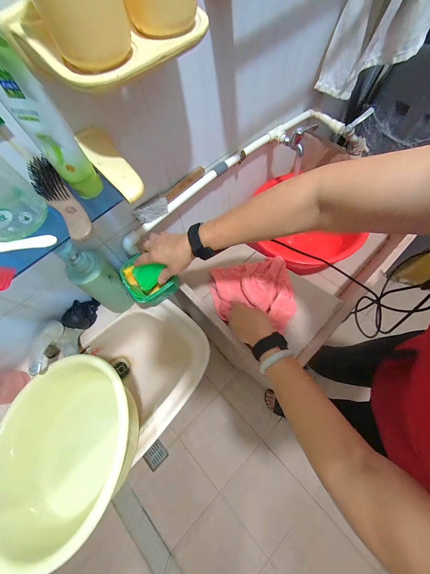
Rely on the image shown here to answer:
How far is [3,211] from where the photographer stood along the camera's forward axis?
9.55 inches

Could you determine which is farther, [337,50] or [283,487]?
[283,487]

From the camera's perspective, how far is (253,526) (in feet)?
3.222

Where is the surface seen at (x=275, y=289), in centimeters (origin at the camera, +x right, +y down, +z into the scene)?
(17.2, 0.6, 62.0)

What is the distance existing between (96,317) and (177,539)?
1122 mm

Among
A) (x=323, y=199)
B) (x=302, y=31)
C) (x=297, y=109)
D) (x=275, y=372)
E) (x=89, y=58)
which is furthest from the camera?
(x=297, y=109)

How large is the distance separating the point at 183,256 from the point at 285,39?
1.851ft

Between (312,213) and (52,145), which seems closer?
(52,145)

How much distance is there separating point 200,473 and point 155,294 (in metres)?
1.088

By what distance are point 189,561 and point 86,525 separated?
3.446 feet

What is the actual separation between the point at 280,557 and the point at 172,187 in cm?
149.5

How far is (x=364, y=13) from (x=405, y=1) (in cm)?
7.1

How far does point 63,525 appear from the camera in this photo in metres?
0.388

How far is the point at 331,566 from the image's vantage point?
2.926 ft

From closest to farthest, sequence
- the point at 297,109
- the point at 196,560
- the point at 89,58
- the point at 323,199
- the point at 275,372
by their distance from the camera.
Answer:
the point at 89,58
the point at 323,199
the point at 275,372
the point at 297,109
the point at 196,560

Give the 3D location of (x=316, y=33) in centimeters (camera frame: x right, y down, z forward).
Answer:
(24.9, -62.3, 53.5)

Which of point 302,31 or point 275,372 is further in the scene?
point 302,31

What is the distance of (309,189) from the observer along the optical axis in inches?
11.23

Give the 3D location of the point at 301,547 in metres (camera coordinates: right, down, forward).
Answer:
(0.372, 1.117, 0.932)

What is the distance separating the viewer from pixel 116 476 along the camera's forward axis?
0.331 meters

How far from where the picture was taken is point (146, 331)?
614mm

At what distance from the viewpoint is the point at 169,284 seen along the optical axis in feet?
1.638

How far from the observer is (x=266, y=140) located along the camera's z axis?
0.624m
